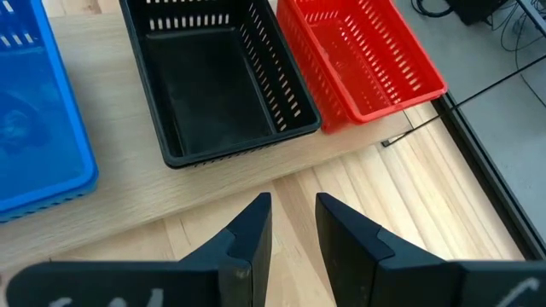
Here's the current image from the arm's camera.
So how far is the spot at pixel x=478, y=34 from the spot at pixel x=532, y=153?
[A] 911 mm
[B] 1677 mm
[A] 911 mm
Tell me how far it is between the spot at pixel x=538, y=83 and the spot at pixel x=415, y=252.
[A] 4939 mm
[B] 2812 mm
[B] 2812 mm
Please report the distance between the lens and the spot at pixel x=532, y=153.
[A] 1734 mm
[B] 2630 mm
[A] 1734 mm
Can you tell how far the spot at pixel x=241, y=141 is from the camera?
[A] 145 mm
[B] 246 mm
[B] 246 mm
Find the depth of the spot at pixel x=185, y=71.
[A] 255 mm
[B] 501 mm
[A] 255 mm
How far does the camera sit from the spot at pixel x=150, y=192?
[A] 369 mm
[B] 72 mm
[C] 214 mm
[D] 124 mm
[C] 214 mm
